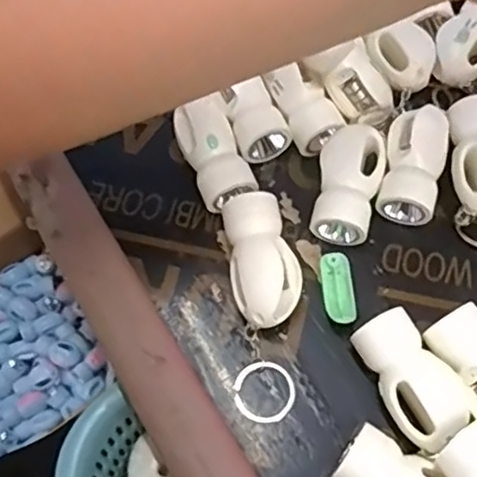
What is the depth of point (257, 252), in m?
0.311
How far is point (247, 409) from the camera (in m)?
0.311
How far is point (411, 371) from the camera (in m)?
0.287
